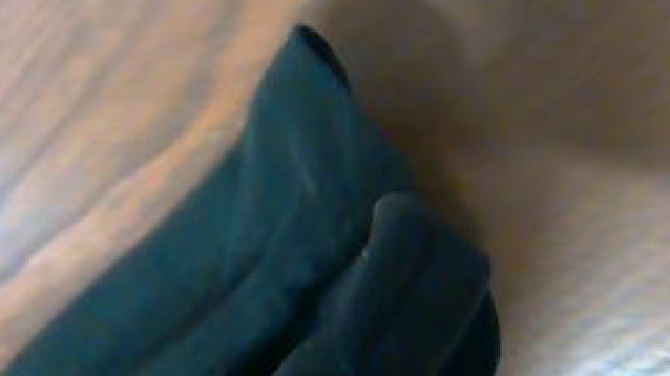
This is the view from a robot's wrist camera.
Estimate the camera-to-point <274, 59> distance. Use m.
0.203
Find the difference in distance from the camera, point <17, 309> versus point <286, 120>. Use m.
0.068
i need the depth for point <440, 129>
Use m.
0.178
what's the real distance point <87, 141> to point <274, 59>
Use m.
0.083
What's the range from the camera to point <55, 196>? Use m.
0.254
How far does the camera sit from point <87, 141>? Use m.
0.245
